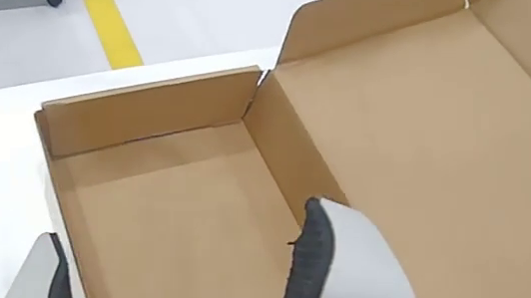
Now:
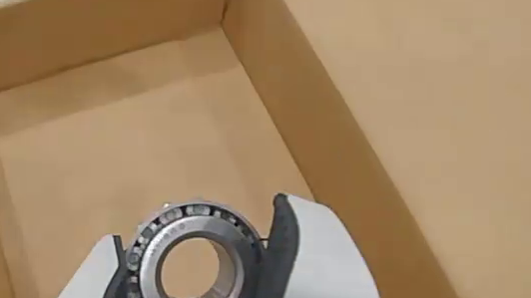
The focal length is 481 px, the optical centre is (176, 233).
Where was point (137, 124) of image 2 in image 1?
[183, 185]
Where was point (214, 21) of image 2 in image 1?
[238, 116]
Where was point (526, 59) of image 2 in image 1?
[456, 161]
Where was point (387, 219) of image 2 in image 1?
hidden
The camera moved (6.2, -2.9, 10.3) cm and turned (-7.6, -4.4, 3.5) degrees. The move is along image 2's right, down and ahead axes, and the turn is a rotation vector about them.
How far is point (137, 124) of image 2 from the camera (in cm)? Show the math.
Same point in image 1: (183, 185)
Lens distortion: small
With the camera's turn undone = (183, 185) rotated by (7.6, 4.4, -3.5) degrees = (216, 117)
Shift in x = 216 - 137 = 79 px
Pixels from centre = 216 - 176 = 40 px
Depth = (focal length * move right - pixels from centre * move ahead) / shift = (481 * 6.2 - 40 * 10.3) / 79 = (2982.2 - 412) / 79 = 2570.2 / 79 = 32.5 cm
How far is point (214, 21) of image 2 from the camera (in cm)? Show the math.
Same point in image 1: (238, 116)
Lens distortion: small
With the camera's turn undone = (238, 116) rotated by (7.6, 4.4, -3.5) degrees = (270, 39)
Shift in x = 270 - 214 = 56 px
Pixels from centre = 270 - 176 = 94 px
Depth = (focal length * move right - pixels from centre * move ahead) / shift = (481 * 6.2 - 94 * 10.3) / 56 = (2982.2 - 968.2) / 56 = 2014 / 56 = 36.0 cm
